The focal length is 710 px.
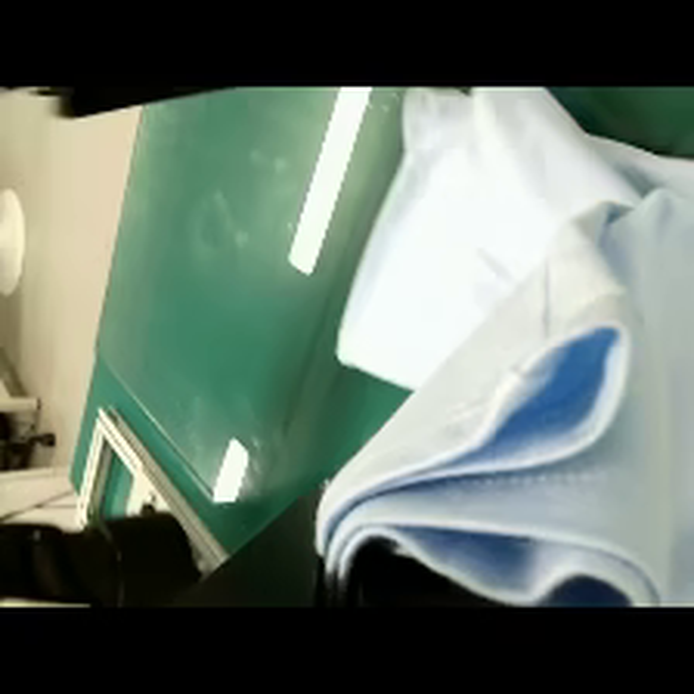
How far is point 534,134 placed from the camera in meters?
0.354

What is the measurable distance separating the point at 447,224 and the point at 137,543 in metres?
0.390

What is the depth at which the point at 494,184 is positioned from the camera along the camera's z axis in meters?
0.371

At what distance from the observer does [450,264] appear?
0.398m

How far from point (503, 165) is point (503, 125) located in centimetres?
2.1

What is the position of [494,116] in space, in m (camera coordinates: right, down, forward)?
(0.100, -0.140, 0.369)

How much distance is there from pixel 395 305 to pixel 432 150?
0.298ft

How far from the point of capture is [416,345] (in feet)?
1.384

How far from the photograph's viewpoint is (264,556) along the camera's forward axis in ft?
0.416

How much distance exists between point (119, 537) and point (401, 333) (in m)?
0.329

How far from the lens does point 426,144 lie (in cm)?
40.6

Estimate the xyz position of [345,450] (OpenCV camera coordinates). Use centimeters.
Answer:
(3.2, 4.8, 52.0)

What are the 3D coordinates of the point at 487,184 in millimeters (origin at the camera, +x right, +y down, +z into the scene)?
(98, -106, 374)

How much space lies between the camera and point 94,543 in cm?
60.0

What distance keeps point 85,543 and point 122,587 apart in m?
0.051

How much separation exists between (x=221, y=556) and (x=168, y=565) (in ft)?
0.173

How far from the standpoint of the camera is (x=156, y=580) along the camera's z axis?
1.972ft

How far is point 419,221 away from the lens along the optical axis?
16.23 inches
